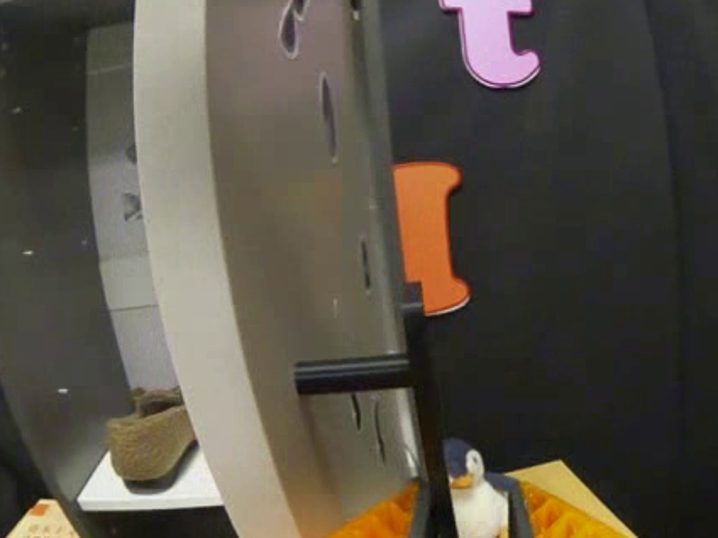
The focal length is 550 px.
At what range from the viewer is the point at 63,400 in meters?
0.473

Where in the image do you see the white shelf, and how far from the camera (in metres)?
[163, 488], 0.445 metres

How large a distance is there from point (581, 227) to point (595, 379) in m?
0.320

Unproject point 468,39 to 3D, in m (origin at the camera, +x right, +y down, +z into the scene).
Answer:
(0.161, -0.422, 0.805)

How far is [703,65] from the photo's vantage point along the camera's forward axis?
2.459 feet

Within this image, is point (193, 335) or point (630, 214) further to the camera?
point (630, 214)

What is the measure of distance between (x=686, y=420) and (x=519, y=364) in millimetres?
413

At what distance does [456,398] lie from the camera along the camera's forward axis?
908 mm

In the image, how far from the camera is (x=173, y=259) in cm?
10.8

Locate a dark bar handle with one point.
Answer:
(420,391)

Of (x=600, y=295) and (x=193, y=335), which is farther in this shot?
(x=600, y=295)

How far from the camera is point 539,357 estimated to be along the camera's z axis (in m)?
0.902

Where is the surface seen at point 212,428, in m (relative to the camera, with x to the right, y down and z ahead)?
(-0.033, 0.039, 0.113)

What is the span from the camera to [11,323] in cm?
40.5

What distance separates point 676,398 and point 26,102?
1174 millimetres

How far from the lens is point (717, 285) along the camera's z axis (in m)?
0.827

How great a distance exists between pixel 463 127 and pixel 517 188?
0.142 m

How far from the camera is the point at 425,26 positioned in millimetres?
798

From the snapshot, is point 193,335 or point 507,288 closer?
point 193,335
